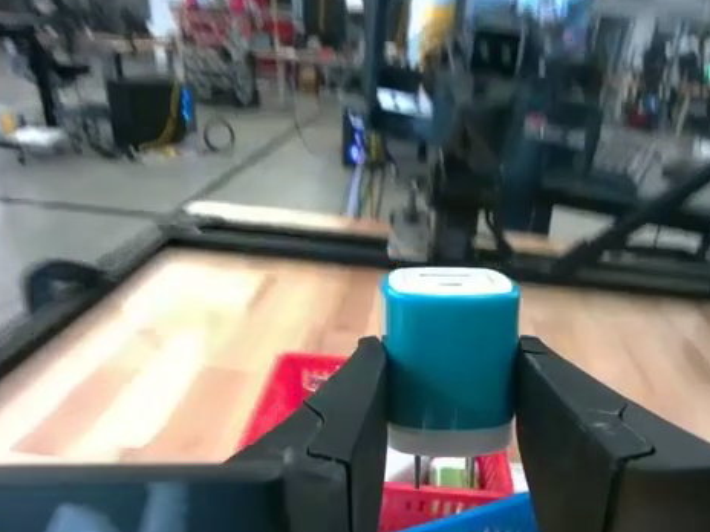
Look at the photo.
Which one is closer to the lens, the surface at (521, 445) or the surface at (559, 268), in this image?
The surface at (521, 445) is closest.
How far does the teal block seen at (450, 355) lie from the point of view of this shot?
0.090 m.
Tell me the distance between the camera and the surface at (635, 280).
0.599 m.
